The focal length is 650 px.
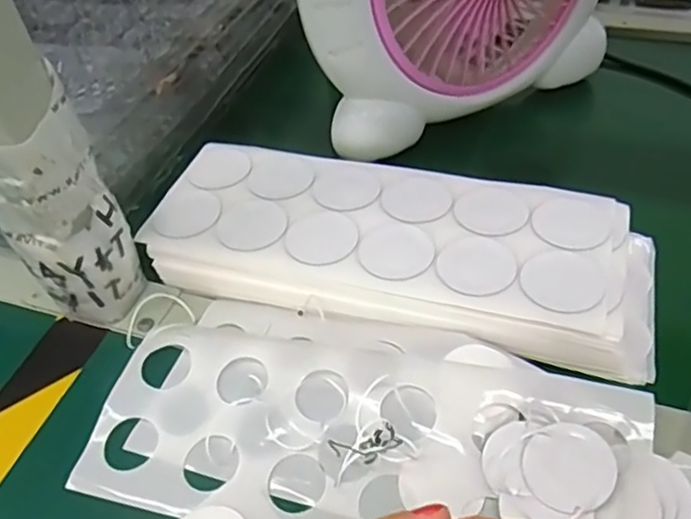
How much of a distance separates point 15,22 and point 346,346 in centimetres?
22.6

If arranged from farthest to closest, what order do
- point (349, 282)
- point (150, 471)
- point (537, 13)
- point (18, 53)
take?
point (537, 13) > point (349, 282) > point (150, 471) > point (18, 53)

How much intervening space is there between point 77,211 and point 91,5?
310 mm

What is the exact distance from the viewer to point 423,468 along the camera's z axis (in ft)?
1.04

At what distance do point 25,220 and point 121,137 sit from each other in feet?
0.44

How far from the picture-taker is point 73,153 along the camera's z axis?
0.33 metres

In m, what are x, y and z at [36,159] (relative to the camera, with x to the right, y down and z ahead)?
(-0.147, -0.048, 0.308)

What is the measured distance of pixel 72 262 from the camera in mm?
354

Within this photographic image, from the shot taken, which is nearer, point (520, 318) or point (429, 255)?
point (520, 318)

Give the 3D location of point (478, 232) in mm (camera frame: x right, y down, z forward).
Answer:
(78, -16, 379)

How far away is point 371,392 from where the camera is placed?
0.34 m

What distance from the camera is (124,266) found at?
15.29 inches

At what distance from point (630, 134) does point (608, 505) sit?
349mm

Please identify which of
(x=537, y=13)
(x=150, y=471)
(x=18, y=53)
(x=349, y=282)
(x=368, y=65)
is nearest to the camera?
(x=18, y=53)

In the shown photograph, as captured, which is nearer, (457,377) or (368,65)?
(457,377)

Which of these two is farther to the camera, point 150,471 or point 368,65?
point 368,65

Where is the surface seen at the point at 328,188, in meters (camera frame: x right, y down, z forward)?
(-0.011, -0.046, 0.416)

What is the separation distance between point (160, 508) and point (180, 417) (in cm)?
4.8

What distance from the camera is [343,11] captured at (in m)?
0.41

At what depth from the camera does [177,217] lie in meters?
0.41

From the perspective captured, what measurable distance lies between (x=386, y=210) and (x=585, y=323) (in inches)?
5.28

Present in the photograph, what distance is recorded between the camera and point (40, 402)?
1.201ft

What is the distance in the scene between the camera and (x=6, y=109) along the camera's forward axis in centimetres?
29.2
